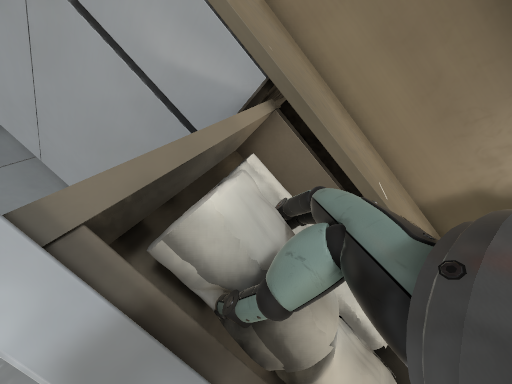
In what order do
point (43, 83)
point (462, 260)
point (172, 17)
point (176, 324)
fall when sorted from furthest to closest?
point (43, 83), point (172, 17), point (176, 324), point (462, 260)

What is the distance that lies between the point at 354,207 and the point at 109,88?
0.475 metres

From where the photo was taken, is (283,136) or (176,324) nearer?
(176,324)

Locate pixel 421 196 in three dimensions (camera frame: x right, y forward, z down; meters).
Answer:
(0.466, 0.535, 0.013)

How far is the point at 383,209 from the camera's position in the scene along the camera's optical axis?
0.238ft

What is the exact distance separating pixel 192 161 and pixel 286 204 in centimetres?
7.6

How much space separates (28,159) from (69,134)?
0.362 meters

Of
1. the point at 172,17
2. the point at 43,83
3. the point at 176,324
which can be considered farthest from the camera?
the point at 43,83

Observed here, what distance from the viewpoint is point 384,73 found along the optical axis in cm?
43.2

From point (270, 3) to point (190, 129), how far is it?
1.225 feet

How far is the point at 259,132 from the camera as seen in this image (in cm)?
30.3

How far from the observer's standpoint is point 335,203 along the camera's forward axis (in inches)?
3.45

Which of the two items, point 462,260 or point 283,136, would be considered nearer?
point 462,260

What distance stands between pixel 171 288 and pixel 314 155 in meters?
0.253

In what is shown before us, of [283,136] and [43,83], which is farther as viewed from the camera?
[43,83]

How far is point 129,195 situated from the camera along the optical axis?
92mm

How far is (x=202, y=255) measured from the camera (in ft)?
0.325

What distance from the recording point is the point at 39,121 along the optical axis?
51.8 cm

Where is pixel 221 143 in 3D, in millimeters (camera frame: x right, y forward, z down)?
(-30, 167, -43)

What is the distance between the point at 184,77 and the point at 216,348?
33.7cm

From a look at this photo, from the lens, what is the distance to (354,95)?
0.474 meters

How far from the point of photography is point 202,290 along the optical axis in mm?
124

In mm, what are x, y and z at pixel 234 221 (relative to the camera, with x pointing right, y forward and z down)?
(-12, 102, 16)
